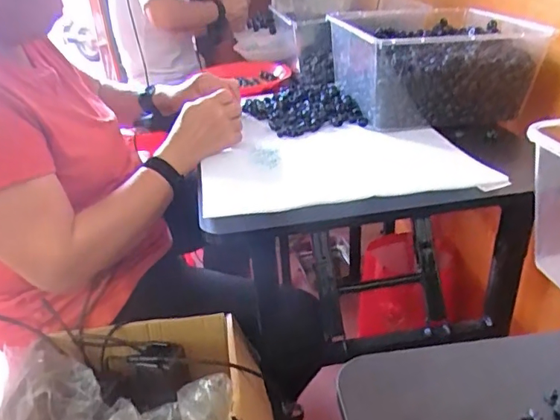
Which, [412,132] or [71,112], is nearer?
[71,112]

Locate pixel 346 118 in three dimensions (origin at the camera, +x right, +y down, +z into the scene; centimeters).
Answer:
(11.7, -16.0, 90.4)

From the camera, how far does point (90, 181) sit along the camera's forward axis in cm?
74.2

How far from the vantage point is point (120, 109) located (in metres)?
1.008

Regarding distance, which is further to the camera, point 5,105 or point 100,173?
point 100,173

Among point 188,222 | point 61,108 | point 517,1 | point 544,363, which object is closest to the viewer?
point 544,363

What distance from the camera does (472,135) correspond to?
83.3cm

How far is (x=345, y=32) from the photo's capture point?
1039 mm

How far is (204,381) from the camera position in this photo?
1.995 ft

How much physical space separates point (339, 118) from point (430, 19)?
37.6 cm

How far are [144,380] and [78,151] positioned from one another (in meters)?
0.347

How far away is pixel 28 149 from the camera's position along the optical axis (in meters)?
0.672

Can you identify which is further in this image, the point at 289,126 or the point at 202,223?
the point at 289,126

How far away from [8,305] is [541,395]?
709mm

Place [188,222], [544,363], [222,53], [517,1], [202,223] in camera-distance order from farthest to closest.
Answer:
[222,53]
[517,1]
[188,222]
[202,223]
[544,363]

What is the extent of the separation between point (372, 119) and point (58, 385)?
2.032ft

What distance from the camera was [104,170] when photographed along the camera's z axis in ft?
2.515

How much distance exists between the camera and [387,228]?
1501 mm

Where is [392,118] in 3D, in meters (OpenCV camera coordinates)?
(0.185, -0.150, 0.850)

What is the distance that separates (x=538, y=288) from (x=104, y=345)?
0.766 meters

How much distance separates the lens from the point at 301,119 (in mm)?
894

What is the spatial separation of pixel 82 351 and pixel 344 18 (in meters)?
0.804

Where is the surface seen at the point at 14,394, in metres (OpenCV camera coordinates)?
(-0.308, 0.214, 0.577)
